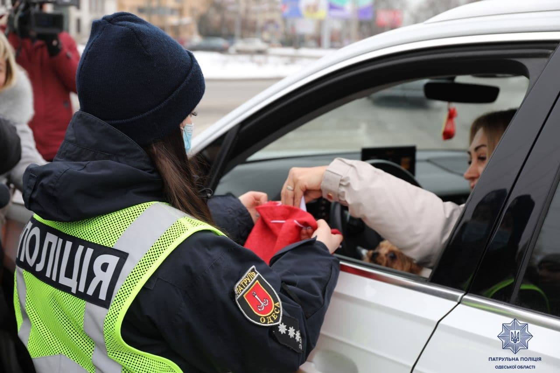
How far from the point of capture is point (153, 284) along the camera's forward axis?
3.64 feet

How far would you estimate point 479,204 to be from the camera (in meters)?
1.31

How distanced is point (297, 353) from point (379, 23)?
4643 centimetres

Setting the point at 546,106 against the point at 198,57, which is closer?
the point at 546,106

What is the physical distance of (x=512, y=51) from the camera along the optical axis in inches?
53.8

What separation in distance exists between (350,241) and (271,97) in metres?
0.70

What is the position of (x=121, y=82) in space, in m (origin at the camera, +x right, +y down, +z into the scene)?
(-0.32, -0.21, 1.18)

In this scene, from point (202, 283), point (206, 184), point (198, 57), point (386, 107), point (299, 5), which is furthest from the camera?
point (299, 5)

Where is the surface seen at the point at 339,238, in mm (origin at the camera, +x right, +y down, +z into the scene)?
(162, 140, 1561)

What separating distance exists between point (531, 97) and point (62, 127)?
3.28 meters

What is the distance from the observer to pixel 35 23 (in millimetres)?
3824

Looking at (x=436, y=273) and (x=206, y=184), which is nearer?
(x=436, y=273)

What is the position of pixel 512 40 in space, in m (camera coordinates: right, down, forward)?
(0.55, -0.34, 1.36)

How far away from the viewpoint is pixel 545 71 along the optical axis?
50.1 inches

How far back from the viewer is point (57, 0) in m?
4.33

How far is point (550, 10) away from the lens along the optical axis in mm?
1330

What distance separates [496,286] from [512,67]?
55 centimetres

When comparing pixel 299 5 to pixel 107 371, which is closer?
pixel 107 371

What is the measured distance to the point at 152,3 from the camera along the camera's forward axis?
65.6m

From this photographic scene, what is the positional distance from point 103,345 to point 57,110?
3.03 m

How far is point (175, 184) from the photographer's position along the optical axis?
4.12 ft

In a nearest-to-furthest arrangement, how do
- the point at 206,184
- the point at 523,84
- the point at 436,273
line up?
1. the point at 436,273
2. the point at 206,184
3. the point at 523,84

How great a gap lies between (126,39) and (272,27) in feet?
204
